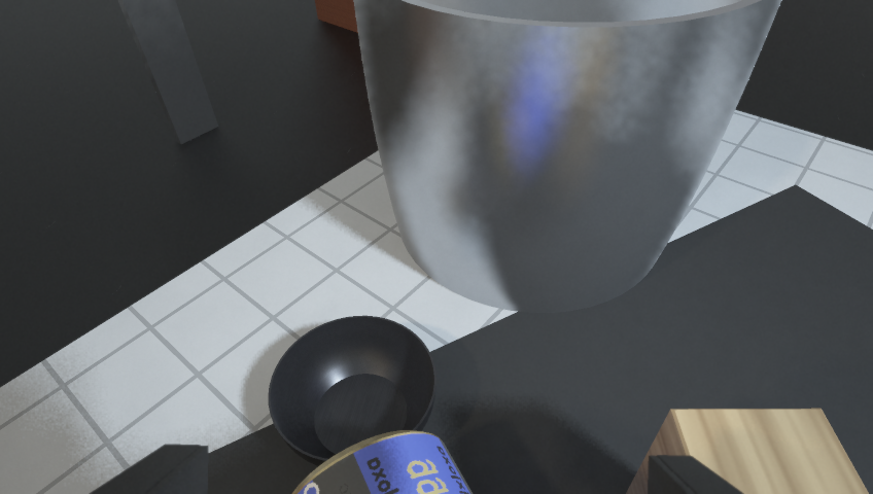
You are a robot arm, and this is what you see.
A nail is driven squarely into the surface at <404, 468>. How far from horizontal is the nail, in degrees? About 68°.
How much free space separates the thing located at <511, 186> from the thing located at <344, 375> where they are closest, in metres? About 0.055 m.
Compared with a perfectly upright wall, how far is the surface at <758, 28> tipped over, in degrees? About 1°.
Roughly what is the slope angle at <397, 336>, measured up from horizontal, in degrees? About 79°.
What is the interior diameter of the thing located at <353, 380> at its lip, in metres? About 0.080 m.
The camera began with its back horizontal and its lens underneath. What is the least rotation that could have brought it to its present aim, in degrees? About 46°.
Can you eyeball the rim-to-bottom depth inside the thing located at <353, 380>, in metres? About 0.031 m.
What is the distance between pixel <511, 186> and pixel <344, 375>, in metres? About 0.140 m.
